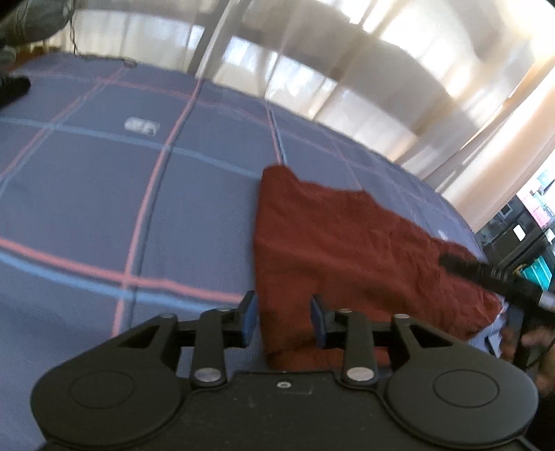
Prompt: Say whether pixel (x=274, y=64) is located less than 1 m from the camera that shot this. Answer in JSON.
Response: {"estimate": true}

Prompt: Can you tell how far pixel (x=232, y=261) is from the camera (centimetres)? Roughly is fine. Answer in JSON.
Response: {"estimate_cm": 20}

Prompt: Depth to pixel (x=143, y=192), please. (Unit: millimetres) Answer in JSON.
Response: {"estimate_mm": 193}

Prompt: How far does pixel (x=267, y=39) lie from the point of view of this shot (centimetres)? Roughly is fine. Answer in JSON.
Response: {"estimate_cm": 44}

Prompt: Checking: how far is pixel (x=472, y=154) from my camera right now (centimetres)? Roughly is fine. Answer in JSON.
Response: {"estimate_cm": 74}

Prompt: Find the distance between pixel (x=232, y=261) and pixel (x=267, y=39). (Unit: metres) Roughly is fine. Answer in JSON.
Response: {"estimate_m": 0.51}

